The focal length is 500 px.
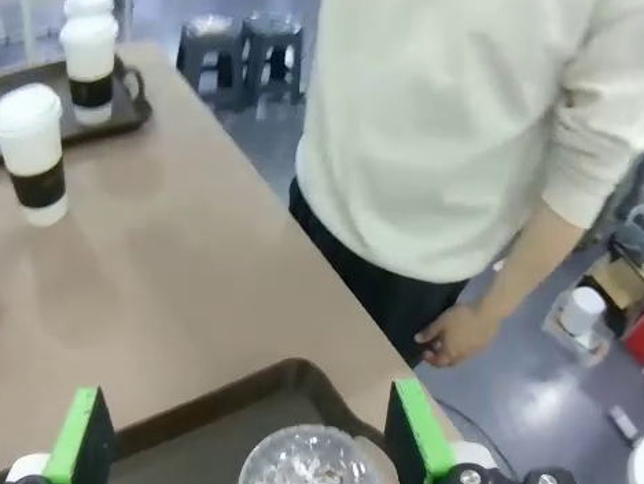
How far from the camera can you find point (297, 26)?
8.022ft

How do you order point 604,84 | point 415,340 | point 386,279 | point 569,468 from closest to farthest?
1. point 604,84
2. point 386,279
3. point 415,340
4. point 569,468

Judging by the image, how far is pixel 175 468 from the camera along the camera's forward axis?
0.410 m

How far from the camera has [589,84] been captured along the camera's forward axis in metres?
0.425

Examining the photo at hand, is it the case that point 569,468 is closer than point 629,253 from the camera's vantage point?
Yes

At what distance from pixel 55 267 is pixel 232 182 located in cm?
28.2

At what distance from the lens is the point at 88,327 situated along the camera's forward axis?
0.493m

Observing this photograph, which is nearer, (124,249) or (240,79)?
(124,249)

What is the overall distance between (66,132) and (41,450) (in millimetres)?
518

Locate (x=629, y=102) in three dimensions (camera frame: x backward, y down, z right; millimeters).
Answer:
(-409, -136, 303)

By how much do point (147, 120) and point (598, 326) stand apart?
1.849 metres

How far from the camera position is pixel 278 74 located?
2628 mm

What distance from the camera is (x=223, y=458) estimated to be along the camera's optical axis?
0.426 m

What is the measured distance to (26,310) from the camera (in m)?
0.488

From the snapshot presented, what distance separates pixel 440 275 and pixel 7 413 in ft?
1.805

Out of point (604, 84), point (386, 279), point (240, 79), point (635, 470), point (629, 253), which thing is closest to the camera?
point (604, 84)

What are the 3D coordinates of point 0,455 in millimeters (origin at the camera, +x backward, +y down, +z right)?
(-371, 204, -303)

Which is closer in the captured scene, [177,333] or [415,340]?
[177,333]

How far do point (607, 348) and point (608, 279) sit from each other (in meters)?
0.300

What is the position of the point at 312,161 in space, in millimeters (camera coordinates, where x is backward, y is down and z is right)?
(-707, -115, -13)

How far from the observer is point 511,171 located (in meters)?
0.539

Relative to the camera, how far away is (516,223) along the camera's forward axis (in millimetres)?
629

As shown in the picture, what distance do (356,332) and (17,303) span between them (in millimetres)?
396
